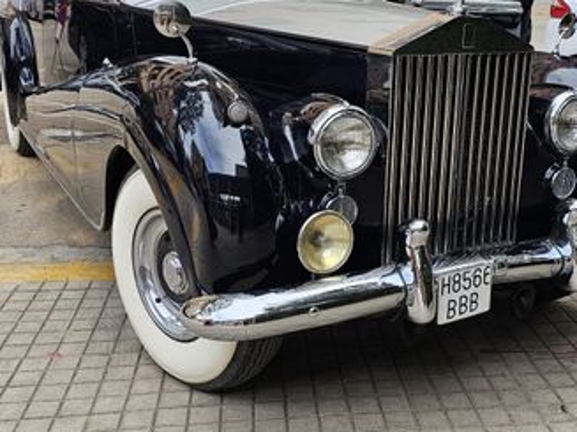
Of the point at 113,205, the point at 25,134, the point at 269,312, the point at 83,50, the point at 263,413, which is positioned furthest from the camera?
the point at 25,134

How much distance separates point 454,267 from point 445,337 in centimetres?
82

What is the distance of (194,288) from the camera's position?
284 centimetres

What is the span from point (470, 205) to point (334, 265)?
2.24 feet

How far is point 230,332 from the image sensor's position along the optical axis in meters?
2.62

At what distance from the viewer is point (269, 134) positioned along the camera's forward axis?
287 centimetres

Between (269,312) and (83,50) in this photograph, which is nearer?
(269,312)

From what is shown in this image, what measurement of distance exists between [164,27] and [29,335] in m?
1.52

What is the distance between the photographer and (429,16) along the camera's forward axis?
10.2 feet

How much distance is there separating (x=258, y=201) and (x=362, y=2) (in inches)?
63.3

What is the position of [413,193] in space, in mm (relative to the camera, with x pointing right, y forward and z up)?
(469, 2984, 86)

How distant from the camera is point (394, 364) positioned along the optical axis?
3.43 meters

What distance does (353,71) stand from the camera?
2924 millimetres

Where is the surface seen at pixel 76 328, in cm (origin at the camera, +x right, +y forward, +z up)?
(-94, 372, -50)

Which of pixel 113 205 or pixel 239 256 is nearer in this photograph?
pixel 239 256

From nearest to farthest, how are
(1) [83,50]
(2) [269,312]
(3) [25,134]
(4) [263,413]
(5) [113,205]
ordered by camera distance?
(2) [269,312] < (4) [263,413] < (5) [113,205] < (1) [83,50] < (3) [25,134]

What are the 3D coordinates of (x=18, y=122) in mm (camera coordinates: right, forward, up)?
(-1804, 5537, 634)

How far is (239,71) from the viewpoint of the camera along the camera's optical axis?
333cm

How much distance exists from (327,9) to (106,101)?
3.39ft

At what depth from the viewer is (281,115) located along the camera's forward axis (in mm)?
2957

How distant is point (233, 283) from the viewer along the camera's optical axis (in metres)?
2.74

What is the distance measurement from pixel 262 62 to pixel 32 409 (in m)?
1.58

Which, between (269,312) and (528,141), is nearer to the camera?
(269,312)
